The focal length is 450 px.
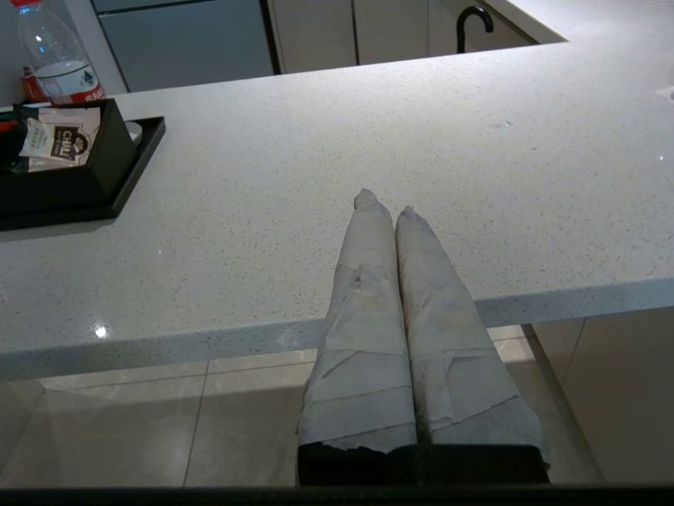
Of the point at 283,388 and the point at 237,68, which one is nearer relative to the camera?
the point at 283,388

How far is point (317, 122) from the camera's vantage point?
0.641 m

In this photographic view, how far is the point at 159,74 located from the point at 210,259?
1897 millimetres

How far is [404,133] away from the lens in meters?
0.588

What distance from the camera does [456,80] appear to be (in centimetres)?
70.9

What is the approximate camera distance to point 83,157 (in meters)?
0.510

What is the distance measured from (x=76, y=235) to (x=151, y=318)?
171 mm

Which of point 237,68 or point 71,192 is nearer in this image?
point 71,192

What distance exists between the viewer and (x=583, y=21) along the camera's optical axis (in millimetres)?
874

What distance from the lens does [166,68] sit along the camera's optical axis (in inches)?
79.12

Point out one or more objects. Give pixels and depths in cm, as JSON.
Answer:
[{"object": "tray", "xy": [135, 165], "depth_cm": 57.1}, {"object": "sachet", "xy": [60, 137], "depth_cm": 51.0}]

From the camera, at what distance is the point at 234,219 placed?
480mm

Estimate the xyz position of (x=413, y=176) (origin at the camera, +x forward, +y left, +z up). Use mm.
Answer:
(507, -86, 86)

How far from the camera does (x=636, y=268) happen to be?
36.3 centimetres

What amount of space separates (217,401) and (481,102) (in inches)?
44.56

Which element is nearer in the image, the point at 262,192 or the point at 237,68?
the point at 262,192

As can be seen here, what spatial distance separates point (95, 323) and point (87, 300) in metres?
0.034

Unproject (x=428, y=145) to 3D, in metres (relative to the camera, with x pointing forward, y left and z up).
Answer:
(0.558, -0.114, 0.133)
